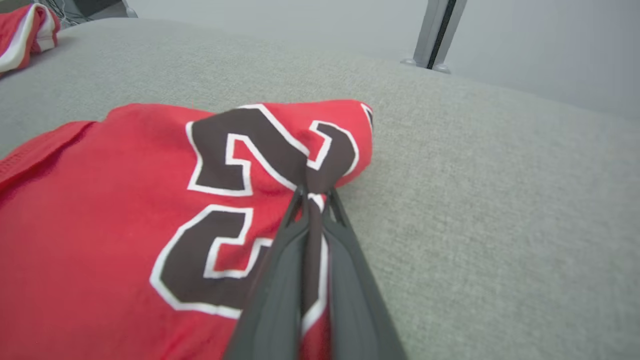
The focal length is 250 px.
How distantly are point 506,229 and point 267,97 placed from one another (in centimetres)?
19.6

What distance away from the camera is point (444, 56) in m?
0.489

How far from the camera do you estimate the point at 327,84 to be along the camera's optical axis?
23.0cm

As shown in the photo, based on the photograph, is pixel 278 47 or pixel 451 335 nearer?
pixel 451 335

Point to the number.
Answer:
[240, 170]

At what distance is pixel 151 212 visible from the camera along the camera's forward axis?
128 mm

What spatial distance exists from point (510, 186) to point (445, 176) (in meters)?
0.041

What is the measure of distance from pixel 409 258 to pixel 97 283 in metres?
0.147

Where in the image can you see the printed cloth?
(312,192)

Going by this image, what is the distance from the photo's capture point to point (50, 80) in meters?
0.250

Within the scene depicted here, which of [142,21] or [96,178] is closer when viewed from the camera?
[96,178]

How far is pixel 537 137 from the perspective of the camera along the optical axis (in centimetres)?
18.7

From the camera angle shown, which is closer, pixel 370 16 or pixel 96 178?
pixel 96 178

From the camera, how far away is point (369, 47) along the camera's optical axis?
1.757 feet

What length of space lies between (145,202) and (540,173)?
0.807 ft

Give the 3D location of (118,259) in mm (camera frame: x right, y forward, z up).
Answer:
(-95, 113, -40)

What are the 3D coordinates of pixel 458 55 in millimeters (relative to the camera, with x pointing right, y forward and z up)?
(277, 477, 240)

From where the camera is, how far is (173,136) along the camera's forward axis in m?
0.145

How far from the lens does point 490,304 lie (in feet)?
0.357
